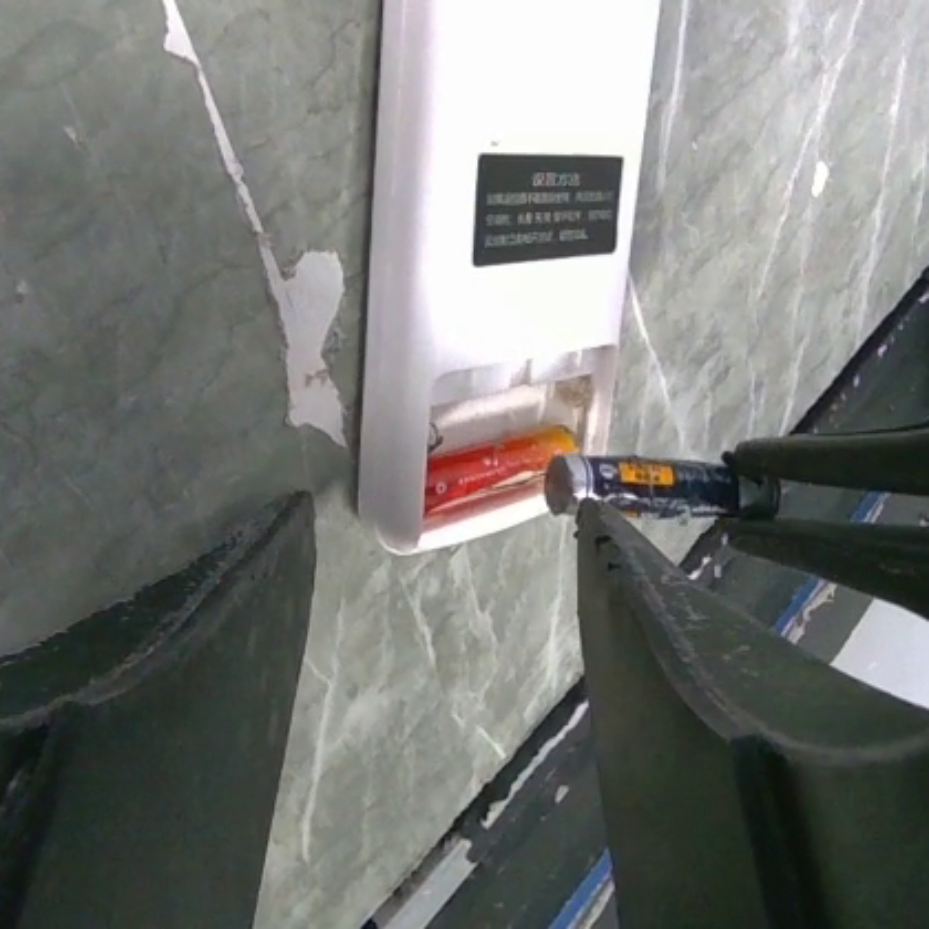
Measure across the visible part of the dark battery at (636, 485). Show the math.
Physical size ≈ 4.0 cm
Edges: (545, 483), (777, 489)
Apparent size = √((777 − 545)² + (489 − 483)²) = 232 px
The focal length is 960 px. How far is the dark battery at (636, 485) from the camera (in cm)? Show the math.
Depth = focal length × physical size ÷ apparent size = 960 × 4.0 ÷ 232 = 16.6 cm
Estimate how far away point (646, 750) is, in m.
0.088
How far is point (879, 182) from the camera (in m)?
0.299
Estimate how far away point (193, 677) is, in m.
0.087
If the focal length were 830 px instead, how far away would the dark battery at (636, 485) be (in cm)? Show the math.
Depth = focal length × physical size ÷ apparent size = 830 × 4.0 ÷ 232 = 14.3 cm
